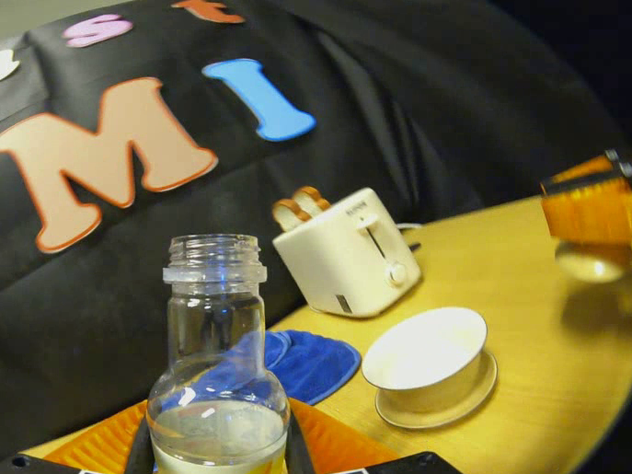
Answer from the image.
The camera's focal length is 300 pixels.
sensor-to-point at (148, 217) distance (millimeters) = 442
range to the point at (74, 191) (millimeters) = 374
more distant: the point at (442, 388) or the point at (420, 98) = point at (420, 98)
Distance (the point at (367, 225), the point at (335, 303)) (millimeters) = 149
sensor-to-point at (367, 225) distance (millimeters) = 386
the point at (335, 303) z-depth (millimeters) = 444
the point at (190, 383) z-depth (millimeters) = 87
